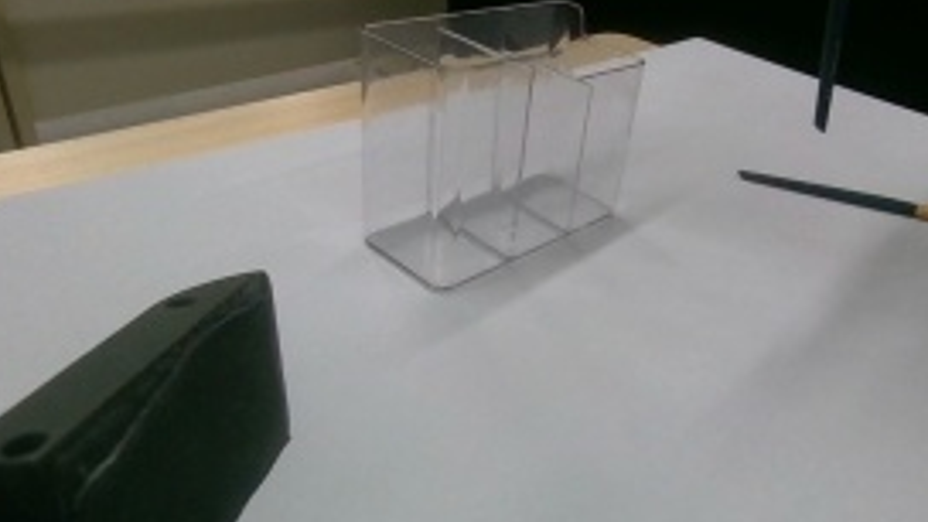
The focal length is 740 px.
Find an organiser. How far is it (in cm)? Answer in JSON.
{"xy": [503, 131], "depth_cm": 30.5}
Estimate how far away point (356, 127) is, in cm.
45.5
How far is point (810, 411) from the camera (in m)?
0.29
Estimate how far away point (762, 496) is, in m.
0.25
